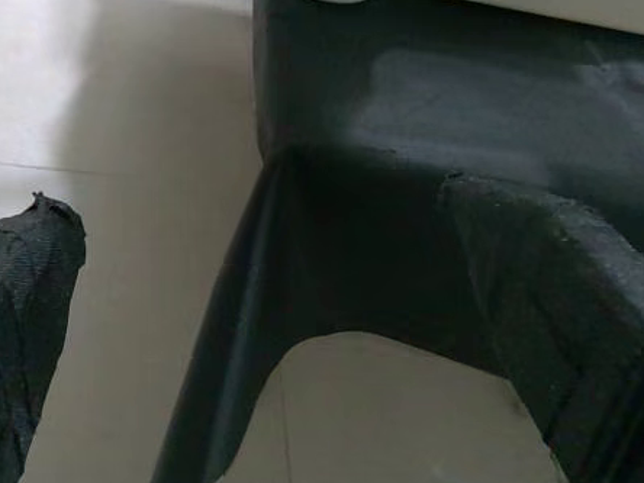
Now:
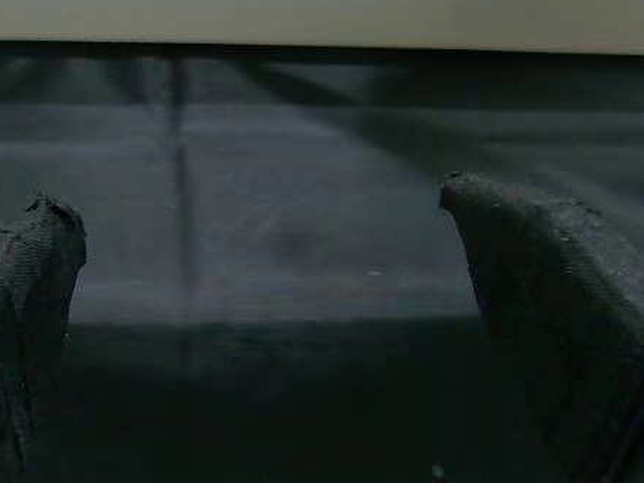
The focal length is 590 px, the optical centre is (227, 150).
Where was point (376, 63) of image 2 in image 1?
out of view
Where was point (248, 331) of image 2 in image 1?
out of view
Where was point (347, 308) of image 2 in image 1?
out of view
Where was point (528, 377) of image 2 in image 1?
on the gripper
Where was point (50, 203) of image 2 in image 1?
on the gripper
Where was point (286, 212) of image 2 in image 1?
out of view
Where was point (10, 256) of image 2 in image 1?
on the gripper
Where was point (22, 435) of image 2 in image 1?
on the gripper
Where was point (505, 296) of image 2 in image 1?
on the gripper
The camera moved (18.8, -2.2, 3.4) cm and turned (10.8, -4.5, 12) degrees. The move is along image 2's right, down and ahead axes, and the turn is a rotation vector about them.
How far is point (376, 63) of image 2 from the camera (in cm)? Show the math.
Same point in image 1: out of view, so can't triangulate
Estimated depth ≈ 24.2 cm
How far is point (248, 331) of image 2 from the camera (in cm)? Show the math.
Same point in image 1: out of view, so can't triangulate
Estimated depth ≈ 15.9 cm
